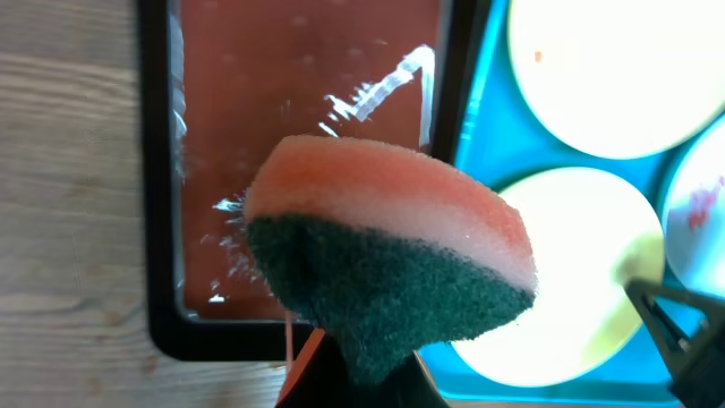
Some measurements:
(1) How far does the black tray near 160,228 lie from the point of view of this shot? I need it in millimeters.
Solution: Roughly 251 millimeters from the viewpoint.
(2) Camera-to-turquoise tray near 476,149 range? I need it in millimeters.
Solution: Approximately 270 millimeters.
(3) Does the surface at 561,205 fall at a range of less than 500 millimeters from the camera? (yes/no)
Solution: Yes
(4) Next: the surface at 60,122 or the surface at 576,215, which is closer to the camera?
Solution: I'd say the surface at 60,122.
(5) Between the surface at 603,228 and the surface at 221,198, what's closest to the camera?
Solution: The surface at 221,198 is closer.
